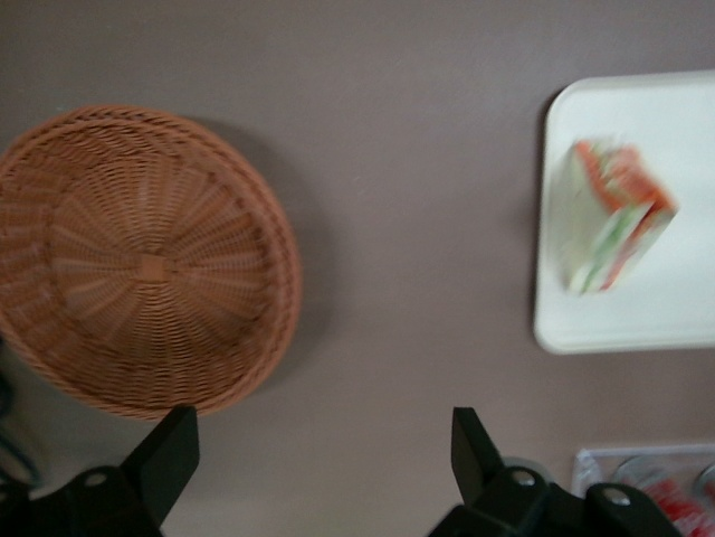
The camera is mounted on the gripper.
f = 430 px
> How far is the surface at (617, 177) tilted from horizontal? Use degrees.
Roughly 71 degrees.
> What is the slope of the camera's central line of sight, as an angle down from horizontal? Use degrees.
Roughly 75 degrees.
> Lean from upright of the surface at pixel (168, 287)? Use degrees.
Roughly 88 degrees.
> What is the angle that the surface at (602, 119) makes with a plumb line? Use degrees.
Roughly 89 degrees.
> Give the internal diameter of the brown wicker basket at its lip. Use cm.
Roughly 26.8cm.
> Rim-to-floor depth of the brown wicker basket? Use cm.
Roughly 4.4cm.
